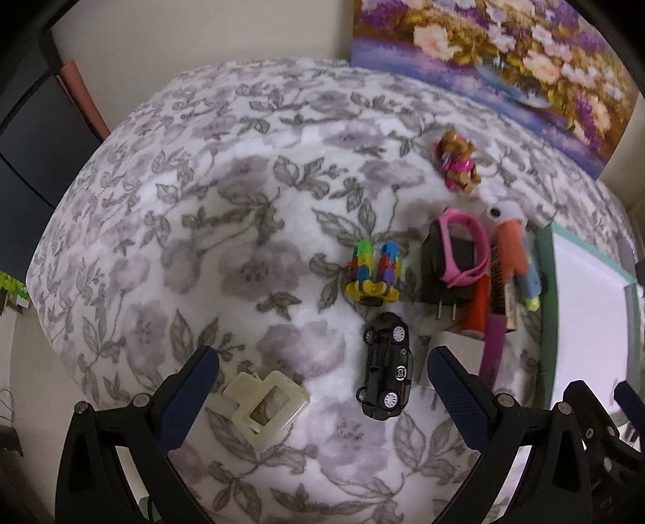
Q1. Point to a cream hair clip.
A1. (266, 407)

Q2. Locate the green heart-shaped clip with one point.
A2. I can't see the green heart-shaped clip here.

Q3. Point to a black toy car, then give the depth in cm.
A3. (387, 367), 14.9 centimeters

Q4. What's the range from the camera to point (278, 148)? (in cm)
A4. About 26.0 centimeters.

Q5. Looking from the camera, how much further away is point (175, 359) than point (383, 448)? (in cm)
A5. About 3.0 centimeters.

